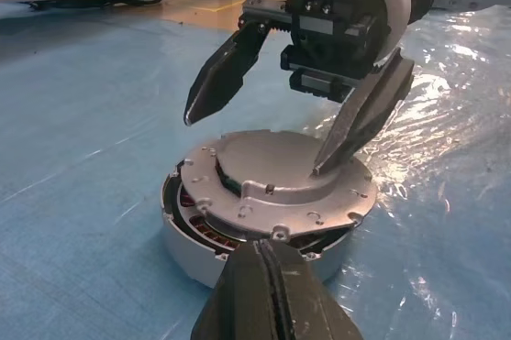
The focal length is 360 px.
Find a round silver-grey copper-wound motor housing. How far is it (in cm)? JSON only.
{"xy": [247, 185], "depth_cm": 15.3}
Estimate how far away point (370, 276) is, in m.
0.173
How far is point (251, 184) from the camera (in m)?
0.153
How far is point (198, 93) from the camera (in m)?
0.193
